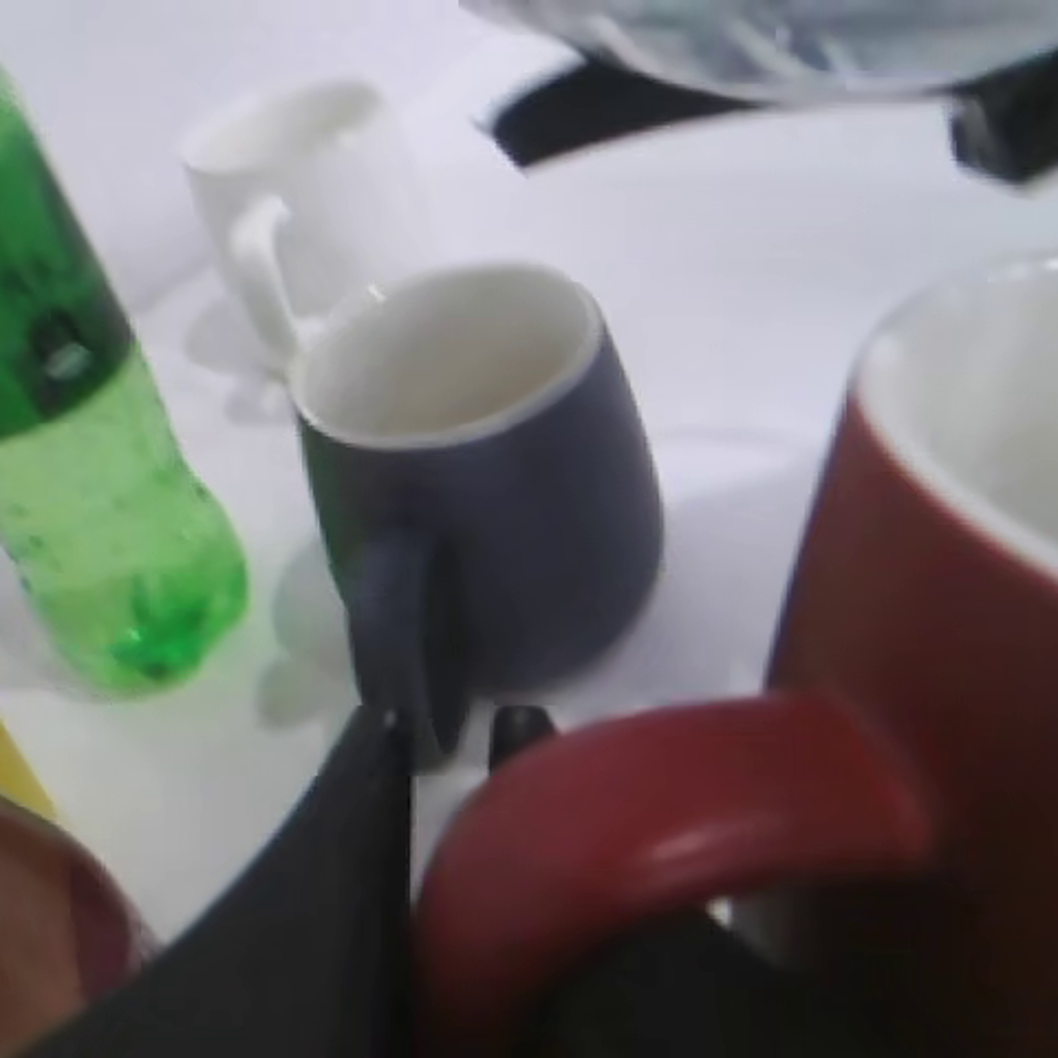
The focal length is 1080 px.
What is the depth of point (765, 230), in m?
0.432
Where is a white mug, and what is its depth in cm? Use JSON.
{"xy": [307, 188], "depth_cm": 38.6}
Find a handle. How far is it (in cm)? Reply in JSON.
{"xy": [622, 825], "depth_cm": 6.7}
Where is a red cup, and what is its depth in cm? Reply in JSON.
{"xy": [911, 814], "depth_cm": 6.8}
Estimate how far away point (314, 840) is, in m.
0.087
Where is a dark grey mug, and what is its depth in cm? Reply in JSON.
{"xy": [479, 461], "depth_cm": 23.4}
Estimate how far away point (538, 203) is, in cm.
50.3
